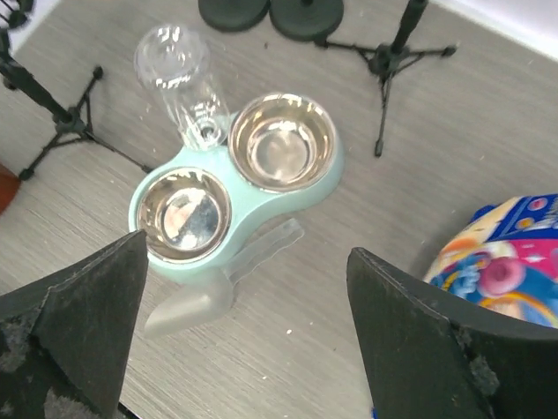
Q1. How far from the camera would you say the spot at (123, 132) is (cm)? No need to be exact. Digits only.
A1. 54

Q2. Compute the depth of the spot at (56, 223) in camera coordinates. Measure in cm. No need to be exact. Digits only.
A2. 51

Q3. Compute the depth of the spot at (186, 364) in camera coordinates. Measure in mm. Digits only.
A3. 468

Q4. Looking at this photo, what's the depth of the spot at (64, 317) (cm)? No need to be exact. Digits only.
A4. 9

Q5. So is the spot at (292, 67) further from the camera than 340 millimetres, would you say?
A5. yes

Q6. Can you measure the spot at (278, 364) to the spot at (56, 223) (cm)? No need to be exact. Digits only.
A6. 36

